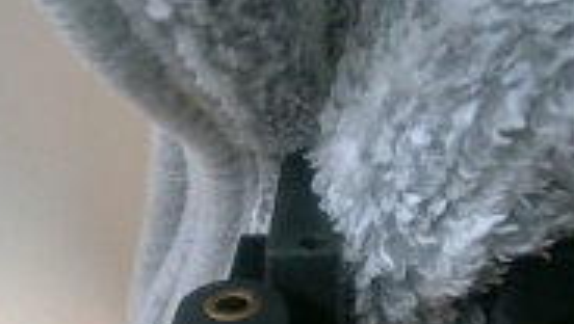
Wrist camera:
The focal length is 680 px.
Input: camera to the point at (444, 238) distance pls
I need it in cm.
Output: About 7.4 centimetres.
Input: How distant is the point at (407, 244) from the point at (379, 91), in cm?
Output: About 1.8 centimetres.
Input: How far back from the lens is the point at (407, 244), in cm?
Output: About 7.6 centimetres.
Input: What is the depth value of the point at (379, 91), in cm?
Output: About 7.8 centimetres.
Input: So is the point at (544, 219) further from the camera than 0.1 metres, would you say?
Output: No.
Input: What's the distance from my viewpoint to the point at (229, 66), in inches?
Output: About 3.1 inches.
